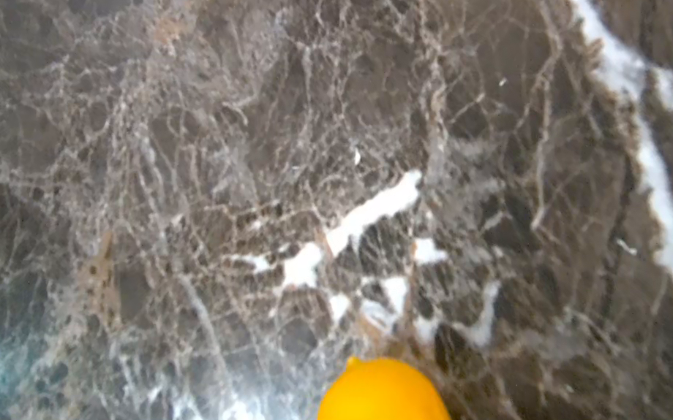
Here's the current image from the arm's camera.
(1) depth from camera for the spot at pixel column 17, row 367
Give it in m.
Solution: 0.138 m
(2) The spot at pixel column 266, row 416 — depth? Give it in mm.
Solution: 116 mm
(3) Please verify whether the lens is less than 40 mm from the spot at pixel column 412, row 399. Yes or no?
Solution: no
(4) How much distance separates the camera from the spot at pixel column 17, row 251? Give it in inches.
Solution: 5.7 in
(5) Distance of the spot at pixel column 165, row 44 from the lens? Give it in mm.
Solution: 140 mm
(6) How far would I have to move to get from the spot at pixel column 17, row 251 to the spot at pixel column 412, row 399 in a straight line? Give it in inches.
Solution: 4.5 in
